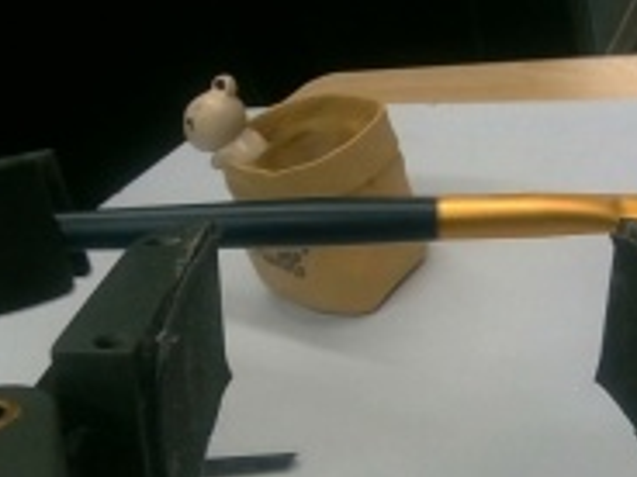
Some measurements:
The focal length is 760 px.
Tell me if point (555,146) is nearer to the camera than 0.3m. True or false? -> false
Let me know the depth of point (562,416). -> about 24.2cm
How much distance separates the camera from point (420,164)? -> about 42.8cm
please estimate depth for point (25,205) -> about 12.4cm
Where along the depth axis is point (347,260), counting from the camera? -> about 31.2cm
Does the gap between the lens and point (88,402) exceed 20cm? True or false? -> false
